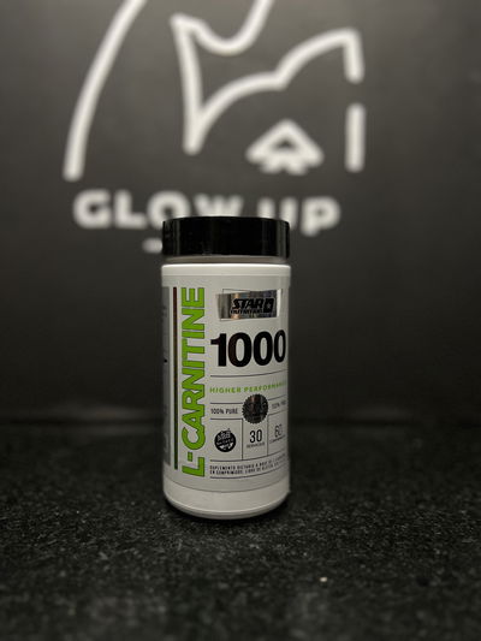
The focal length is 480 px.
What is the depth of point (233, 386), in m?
0.214
